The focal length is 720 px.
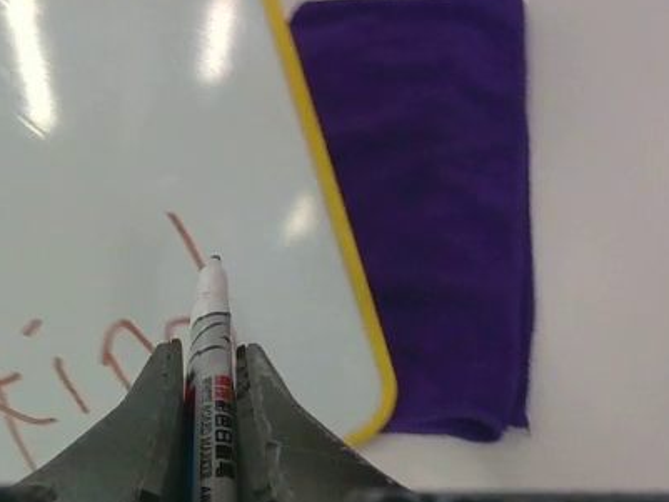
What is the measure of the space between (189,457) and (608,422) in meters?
0.253

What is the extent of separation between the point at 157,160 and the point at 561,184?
0.231 metres

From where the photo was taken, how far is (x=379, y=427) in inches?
12.33

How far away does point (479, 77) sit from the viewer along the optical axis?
0.428 meters

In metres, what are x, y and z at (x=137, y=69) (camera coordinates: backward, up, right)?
(-0.233, 0.060, -0.065)

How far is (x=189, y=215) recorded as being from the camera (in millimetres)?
250

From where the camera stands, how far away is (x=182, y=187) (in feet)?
0.809

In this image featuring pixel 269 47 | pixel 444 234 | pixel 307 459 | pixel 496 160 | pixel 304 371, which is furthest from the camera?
pixel 496 160

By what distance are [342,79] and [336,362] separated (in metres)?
0.209

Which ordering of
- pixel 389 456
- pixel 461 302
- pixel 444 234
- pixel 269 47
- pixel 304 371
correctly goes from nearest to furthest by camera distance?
pixel 269 47, pixel 304 371, pixel 389 456, pixel 461 302, pixel 444 234

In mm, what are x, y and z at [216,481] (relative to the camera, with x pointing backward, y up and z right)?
(-98, -32, -17)

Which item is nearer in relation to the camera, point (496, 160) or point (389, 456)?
point (389, 456)

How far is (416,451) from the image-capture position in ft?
1.041

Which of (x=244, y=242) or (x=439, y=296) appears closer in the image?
(x=244, y=242)

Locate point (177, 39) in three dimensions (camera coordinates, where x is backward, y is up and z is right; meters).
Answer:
(-0.232, 0.069, -0.052)

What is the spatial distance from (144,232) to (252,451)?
0.561 ft

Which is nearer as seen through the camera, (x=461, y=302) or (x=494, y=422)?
(x=494, y=422)

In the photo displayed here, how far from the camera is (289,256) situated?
26.2 centimetres

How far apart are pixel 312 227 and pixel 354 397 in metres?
0.084

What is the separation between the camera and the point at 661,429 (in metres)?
0.312

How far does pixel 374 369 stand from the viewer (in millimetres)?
305

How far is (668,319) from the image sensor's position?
341 mm
